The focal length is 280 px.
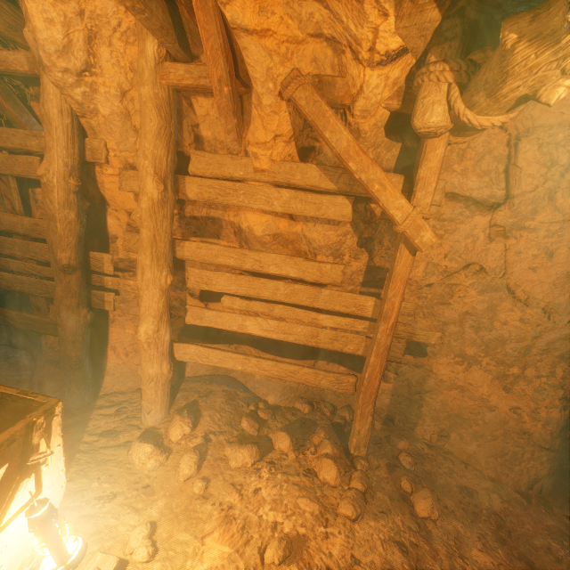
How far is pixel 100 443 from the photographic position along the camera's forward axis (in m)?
3.38

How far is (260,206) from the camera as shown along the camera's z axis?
311cm

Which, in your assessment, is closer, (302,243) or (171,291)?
(302,243)

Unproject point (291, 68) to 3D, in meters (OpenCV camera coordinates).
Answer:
(0.06, -1.82, 2.39)

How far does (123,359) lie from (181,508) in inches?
88.6

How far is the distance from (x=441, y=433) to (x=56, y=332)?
5.33 m

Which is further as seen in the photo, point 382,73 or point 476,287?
point 476,287

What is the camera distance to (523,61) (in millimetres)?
1440

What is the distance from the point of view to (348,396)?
4.30 metres

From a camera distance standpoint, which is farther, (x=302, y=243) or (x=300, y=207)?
(x=302, y=243)

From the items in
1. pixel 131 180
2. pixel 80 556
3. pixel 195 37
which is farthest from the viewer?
pixel 131 180

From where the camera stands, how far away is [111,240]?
12.5ft

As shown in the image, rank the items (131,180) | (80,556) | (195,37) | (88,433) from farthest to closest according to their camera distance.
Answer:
(88,433) > (131,180) > (195,37) > (80,556)

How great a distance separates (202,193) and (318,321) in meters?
1.95

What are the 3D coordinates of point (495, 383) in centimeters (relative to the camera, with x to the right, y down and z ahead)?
(257, 120, 348)

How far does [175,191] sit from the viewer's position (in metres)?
3.20

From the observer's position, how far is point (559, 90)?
1447mm

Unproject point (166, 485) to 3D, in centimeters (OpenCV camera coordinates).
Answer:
(-124, 209, 296)

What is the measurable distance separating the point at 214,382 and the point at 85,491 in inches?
74.9

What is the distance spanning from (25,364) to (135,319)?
2.12 meters

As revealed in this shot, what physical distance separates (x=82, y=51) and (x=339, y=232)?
10.1 ft

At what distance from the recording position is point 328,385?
351cm

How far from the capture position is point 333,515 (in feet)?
8.89
